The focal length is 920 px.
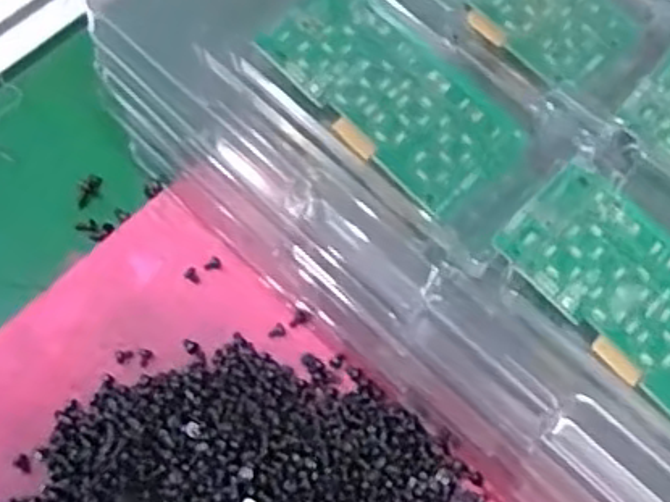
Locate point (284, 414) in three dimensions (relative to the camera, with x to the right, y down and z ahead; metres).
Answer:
(-0.018, 0.057, 0.333)

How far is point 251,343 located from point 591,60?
0.538ft

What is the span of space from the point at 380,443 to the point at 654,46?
175 mm

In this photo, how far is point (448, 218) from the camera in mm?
301

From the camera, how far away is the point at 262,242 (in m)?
0.36

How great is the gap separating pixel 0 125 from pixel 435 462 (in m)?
0.23

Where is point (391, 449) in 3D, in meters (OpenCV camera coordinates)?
(0.020, 0.069, 0.330)

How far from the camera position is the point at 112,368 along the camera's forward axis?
34.6 centimetres

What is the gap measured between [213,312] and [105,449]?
6.3 centimetres

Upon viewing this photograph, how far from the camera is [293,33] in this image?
1.053ft

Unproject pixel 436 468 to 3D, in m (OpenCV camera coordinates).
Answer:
(0.036, 0.076, 0.330)

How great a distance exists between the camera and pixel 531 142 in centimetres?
31.3

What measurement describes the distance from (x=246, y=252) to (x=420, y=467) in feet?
0.35

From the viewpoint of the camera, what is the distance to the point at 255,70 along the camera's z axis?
312mm

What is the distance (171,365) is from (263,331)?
0.04 meters

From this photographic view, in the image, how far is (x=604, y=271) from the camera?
11.36 inches

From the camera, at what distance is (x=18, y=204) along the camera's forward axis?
1.317ft

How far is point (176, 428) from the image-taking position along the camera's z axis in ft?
1.08
